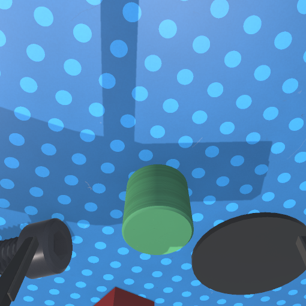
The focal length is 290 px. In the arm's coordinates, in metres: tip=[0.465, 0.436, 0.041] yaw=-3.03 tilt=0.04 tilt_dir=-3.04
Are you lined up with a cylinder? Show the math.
Cylinder: pixel (157, 211)
Going straight down, the gripper lands at: (163, 160)
Gap right in the picture ≈ -0.003 m
Gap up in the picture ≈ -0.004 m
Picture right, in the arm's axes = (cos(yaw), sin(yaw)) = (cos(-3.03), sin(-3.03)) = (-0.994, -0.111)
Picture up, in the arm's axes = (-sin(yaw), cos(yaw)) = (0.111, -0.994)
Move = gap right × picture right + gap up × picture up = -0.003 × (-0.994, -0.111) + (-0.004) × (0.111, -0.994) = (0.003, 0.004) m
New position = tip + move = (0.465, 0.436) + (0.003, 0.004) = (0.468, 0.440) m
Distance to move = √(0.003² + 0.004²) = 0.005 m
Lined up (within 0.02 m)? 0.005 < 0.02, so yes
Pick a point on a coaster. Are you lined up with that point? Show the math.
Coaster: pixel (250, 254)
Going straight down, the gripper lands at: (163, 160)
Gap right in the picture ≈ 0.060 m
Gap up in the picture ≈ -0.079 m
Picture right, in the arm's axes = (cos(yaw), sin(yaw)) = (cos(-3.03), sin(-3.03)) = (-0.994, -0.111)
Picture up, in the arm's axes = (-sin(yaw), cos(yaw)) = (0.111, -0.994)
Move = gap right × picture right + gap up × picture up = 0.060 × (-0.994, -0.111) + (-0.079) × (0.111, -0.994) = (-0.068, 0.072) m
New position = tip + move = (0.465, 0.436) + (-0.068, 0.072) = (0.397, 0.508) m
Distance to move = √((-0.068)² + 0.072²) = 0.099 m
Lined up (within 0.02 m)? 0.099 ≥ 0.02, so no
